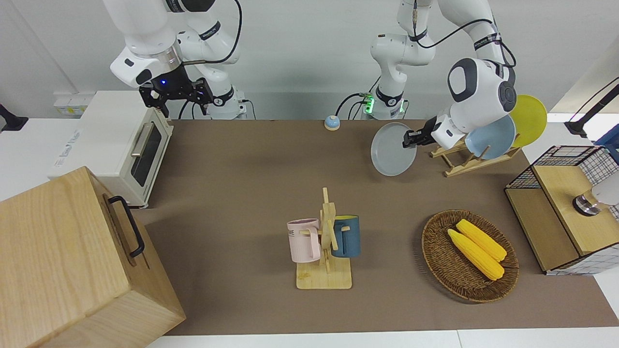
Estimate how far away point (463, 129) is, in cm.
78.2
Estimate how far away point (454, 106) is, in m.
0.78
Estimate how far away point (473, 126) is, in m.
0.76
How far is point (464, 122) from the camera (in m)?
0.77
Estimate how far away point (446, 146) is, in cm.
79.6
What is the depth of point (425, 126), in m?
0.88
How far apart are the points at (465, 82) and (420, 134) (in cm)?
20.1
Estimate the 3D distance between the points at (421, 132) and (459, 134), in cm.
11.4
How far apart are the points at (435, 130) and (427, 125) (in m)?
0.08
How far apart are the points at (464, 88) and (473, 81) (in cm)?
2.4
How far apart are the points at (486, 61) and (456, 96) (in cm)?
11.0
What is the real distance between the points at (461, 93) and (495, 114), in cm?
9.7
